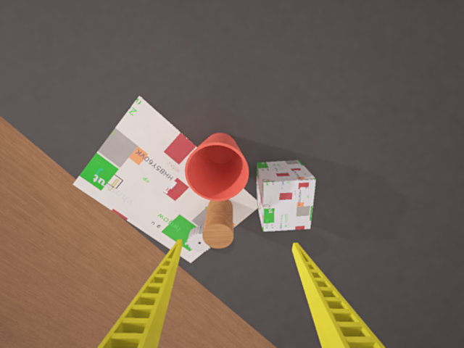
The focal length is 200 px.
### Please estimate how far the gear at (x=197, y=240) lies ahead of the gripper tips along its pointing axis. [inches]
7.9 in

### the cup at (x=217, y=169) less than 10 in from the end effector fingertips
yep

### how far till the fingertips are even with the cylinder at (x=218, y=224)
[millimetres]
141 mm

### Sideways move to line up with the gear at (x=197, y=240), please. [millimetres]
70 mm left

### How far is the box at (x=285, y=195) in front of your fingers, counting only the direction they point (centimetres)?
14.4 cm

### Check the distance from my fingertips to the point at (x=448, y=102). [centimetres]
41.6 cm

